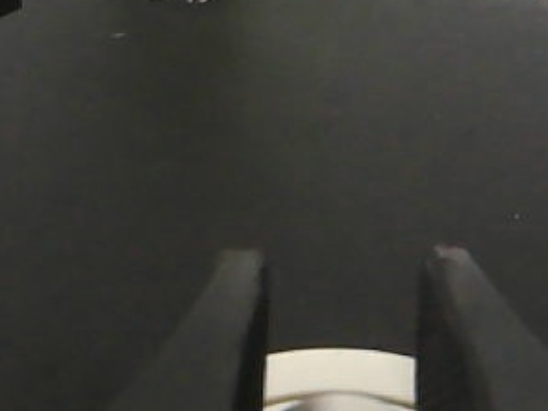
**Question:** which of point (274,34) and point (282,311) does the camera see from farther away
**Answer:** point (274,34)

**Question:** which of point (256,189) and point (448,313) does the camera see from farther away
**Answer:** point (256,189)

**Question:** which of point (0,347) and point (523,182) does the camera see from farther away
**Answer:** point (523,182)

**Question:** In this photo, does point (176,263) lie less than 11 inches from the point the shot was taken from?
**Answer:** no

